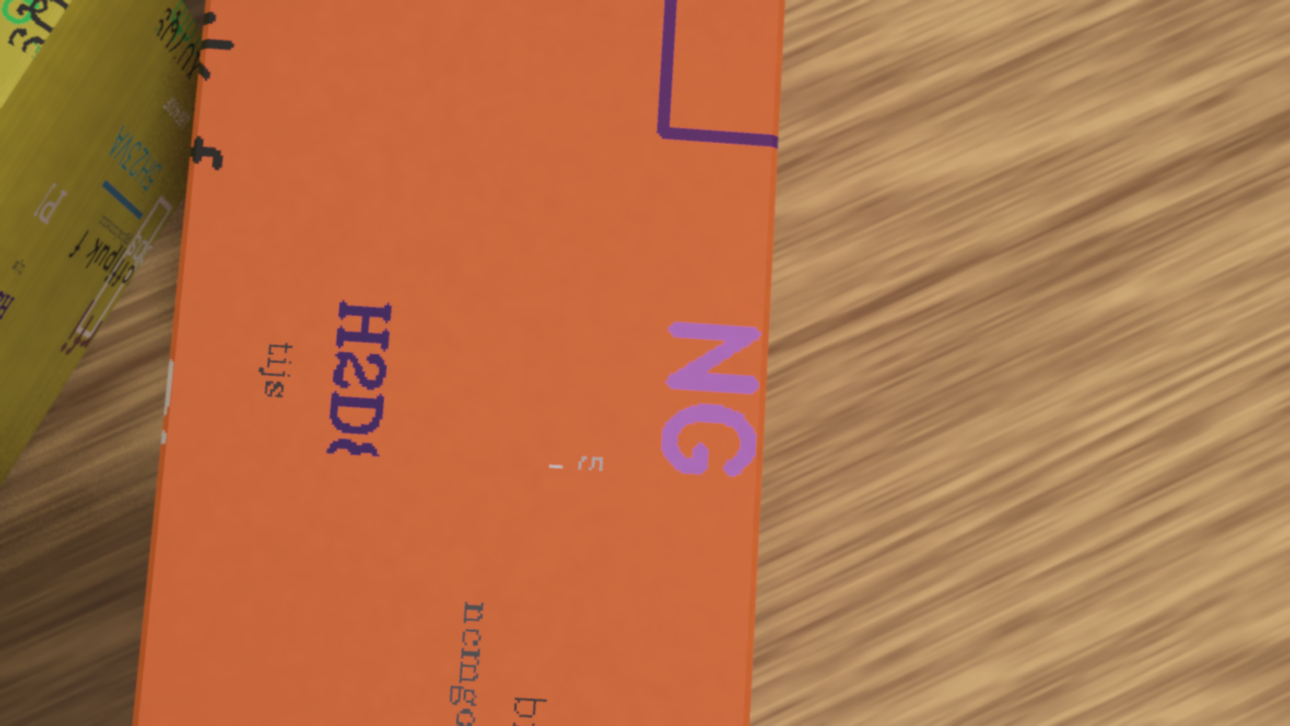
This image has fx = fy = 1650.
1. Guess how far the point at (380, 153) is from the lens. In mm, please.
188
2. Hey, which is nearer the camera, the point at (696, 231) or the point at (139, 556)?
point at (696, 231)
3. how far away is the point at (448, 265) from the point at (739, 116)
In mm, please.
38
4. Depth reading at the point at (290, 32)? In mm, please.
189
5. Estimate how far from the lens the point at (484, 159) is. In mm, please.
188
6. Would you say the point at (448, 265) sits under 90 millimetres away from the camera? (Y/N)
N
